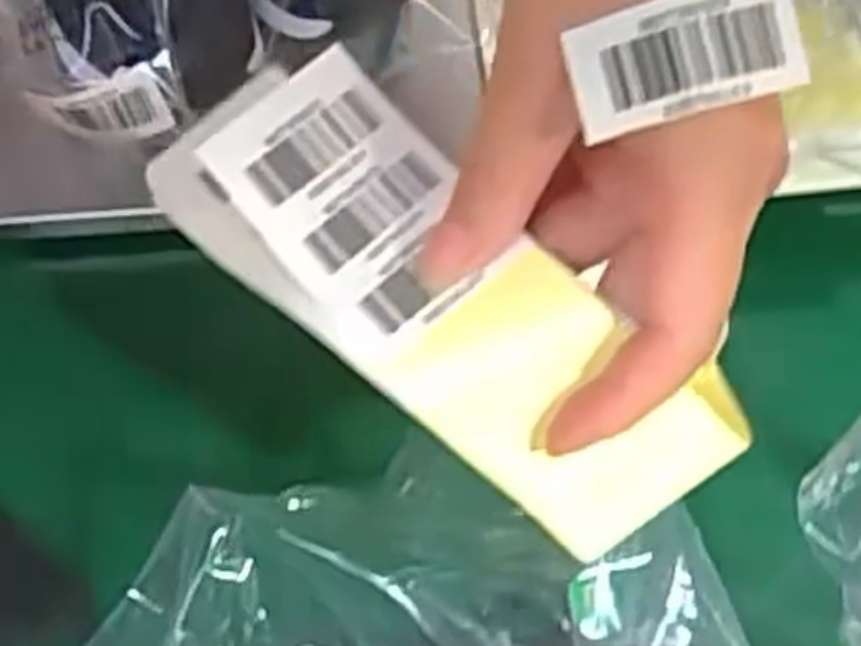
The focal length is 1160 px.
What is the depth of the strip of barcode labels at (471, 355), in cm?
31.5
